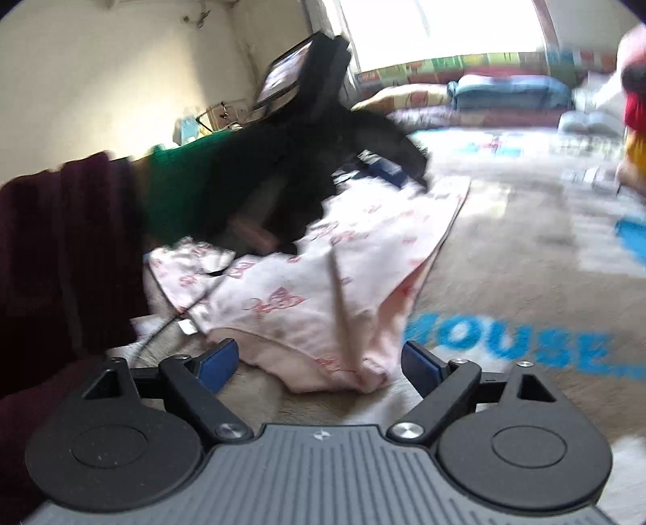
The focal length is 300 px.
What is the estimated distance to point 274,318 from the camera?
23.3 cm

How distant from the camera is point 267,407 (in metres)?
0.167

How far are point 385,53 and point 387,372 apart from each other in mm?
2020

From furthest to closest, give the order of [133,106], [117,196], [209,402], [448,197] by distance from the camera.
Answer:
[133,106]
[448,197]
[117,196]
[209,402]

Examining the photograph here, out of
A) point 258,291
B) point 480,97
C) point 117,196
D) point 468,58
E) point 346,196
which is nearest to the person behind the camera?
point 117,196

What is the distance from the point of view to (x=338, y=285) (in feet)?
0.807

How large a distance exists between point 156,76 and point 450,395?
7.545 ft

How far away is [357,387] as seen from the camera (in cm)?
15.8

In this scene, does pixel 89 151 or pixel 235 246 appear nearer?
pixel 235 246

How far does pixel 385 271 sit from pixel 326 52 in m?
0.178

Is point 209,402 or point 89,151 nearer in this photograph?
point 209,402

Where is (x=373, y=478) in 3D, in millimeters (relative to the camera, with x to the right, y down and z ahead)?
(9, 36, 43)

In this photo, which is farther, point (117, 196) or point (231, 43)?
point (231, 43)

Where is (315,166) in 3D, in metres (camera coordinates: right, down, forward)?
(-0.003, -0.075, 0.204)

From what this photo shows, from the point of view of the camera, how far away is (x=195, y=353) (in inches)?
9.07

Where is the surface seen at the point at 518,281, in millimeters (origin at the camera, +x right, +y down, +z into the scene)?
(149, 7, 191)

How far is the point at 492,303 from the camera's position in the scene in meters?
0.182

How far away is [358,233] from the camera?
32.6cm

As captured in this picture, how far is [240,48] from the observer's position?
195.0cm

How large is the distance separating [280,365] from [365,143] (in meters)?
0.170

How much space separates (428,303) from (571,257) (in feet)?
0.469

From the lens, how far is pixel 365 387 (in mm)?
156

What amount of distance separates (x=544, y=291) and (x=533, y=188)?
0.251 metres
